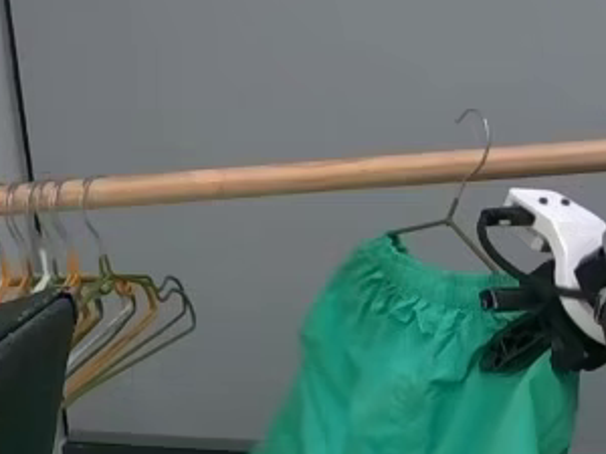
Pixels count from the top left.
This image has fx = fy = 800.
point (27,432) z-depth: 8.1 centimeters
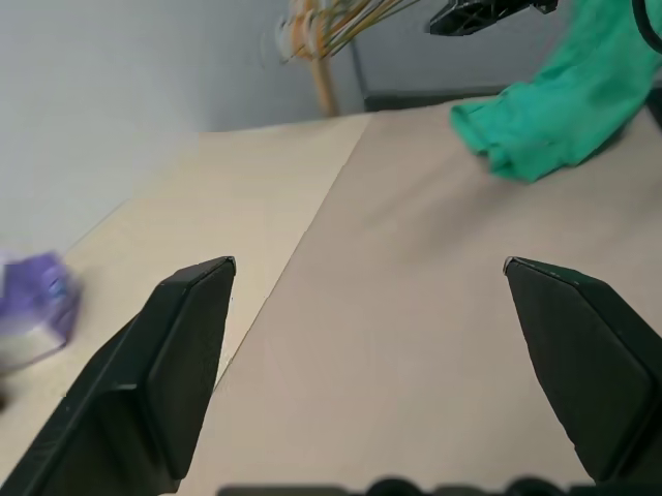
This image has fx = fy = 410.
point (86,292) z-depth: 52.3 centimeters
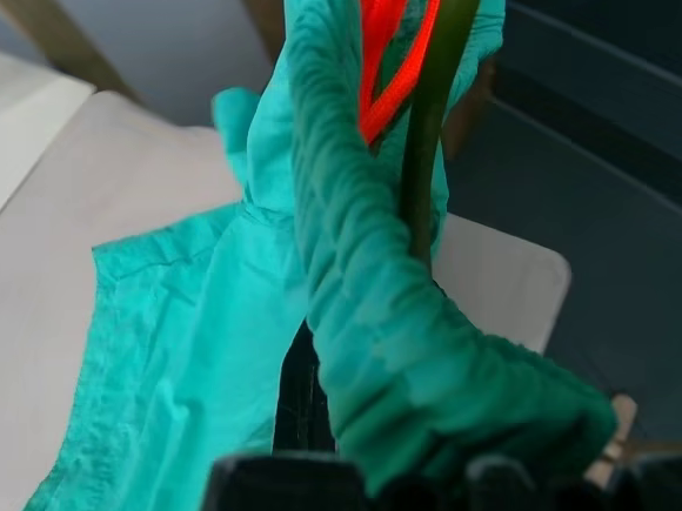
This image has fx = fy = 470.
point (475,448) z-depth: 7.8 centimeters
